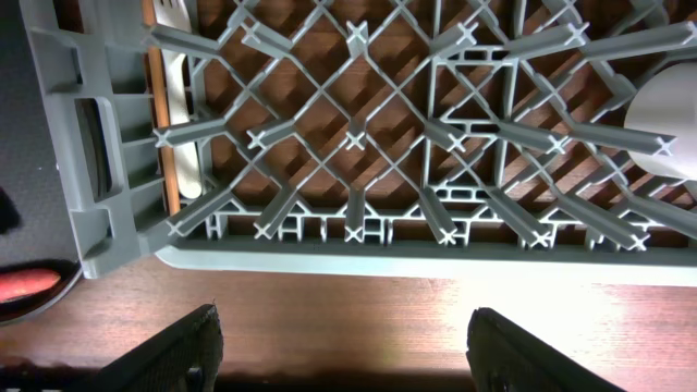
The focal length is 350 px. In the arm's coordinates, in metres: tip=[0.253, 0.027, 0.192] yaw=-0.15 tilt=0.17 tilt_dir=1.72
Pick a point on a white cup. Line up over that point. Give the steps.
White cup: pixel (661, 113)
Going straight down, the gripper lands at: (359, 174)
Gap right in the image ≈ 0.184 m
Gap up in the image ≈ 0.051 m
Image right, in the arm's axes = (cos(yaw), sin(yaw)) = (cos(-0.15), sin(-0.15)) = (0.989, -0.149)
Image up, in the arm's axes = (-sin(yaw), cos(yaw)) = (0.149, 0.989)
Move = gap right · image right + gap up · image up = 0.184 · (0.989, -0.149) + 0.051 · (0.149, 0.989) = (0.190, 0.023) m
New position = tip + move = (0.253, 0.027) + (0.190, 0.023) = (0.443, 0.050) m
Distance to move = √(0.190² + 0.023²) = 0.191 m
Already lined up (within 0.02 m)? 0.191 ≥ 0.02, so no
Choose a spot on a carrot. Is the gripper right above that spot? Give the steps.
Carrot: pixel (25, 282)
Going straight down, the gripper lands at: (359, 174)
Gap right in the image ≈ -0.296 m
Gap up in the image ≈ -0.100 m
Image right, in the arm's axes = (cos(yaw), sin(yaw)) = (cos(-0.15), sin(-0.15)) = (0.989, -0.149)
Image up, in the arm's axes = (-sin(yaw), cos(yaw)) = (0.149, 0.989)
Move = gap right · image right + gap up · image up = -0.296 · (0.989, -0.149) + (-0.100) · (0.149, 0.989) = (-0.308, -0.055) m
New position = tip + move = (0.253, 0.027) + (-0.308, -0.055) = (-0.055, -0.028) m
Distance to move = √((-0.308)² + (-0.055)²) = 0.313 m
Lined up (within 0.02 m)? 0.313 ≥ 0.02, so no
